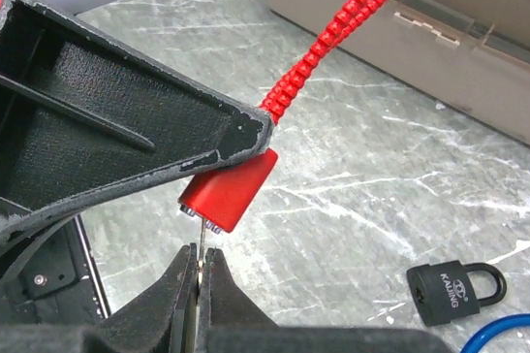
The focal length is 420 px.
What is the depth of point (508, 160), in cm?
46.3
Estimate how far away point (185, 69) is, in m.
0.53
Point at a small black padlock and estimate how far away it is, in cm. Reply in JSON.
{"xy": [440, 282], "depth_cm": 39.5}
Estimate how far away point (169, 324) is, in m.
0.08
